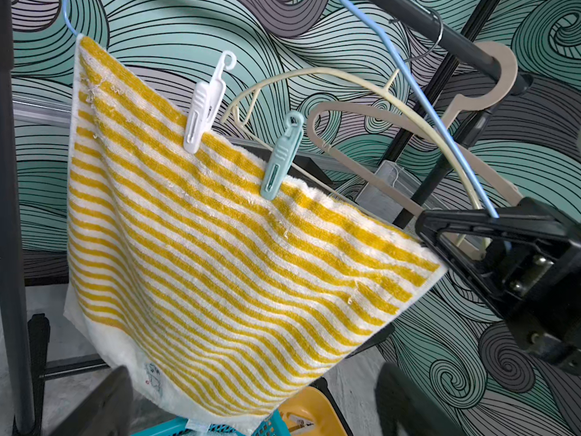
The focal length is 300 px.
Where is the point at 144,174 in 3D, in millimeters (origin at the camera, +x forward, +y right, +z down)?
(240, -126, -35)

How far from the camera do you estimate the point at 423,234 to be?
227 mm

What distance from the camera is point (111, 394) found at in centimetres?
7.5

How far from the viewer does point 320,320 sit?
0.28 m

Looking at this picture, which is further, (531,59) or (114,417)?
(531,59)

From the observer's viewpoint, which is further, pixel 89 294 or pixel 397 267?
pixel 89 294

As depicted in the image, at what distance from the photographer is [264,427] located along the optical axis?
550mm

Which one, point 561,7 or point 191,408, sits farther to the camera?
point 561,7

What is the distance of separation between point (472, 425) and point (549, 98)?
0.74 meters

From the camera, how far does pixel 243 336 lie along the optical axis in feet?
0.98

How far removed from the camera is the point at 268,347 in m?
0.30

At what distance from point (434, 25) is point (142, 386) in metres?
0.52

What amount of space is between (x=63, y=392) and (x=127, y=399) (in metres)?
0.60

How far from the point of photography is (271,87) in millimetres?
657

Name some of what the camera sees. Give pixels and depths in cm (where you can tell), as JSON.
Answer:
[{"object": "blue hanger", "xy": [436, 119]}, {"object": "mint clothespin", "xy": [280, 160], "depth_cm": 22.0}, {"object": "white clothespin", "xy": [206, 111], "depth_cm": 21.7}]

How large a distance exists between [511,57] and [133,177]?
452 mm

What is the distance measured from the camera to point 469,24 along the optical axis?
79.2cm

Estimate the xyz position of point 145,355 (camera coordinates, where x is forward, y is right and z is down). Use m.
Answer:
(0.352, -0.179, 0.158)
